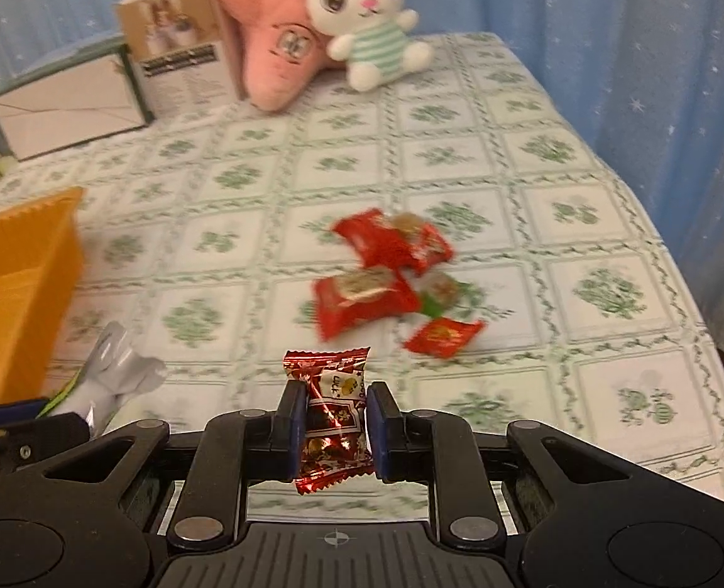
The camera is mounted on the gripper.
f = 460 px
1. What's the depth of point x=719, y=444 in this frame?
around 0.215 m
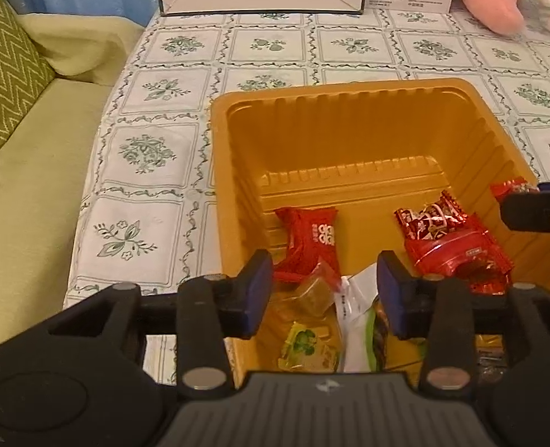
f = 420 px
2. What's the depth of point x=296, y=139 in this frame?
around 0.322 m
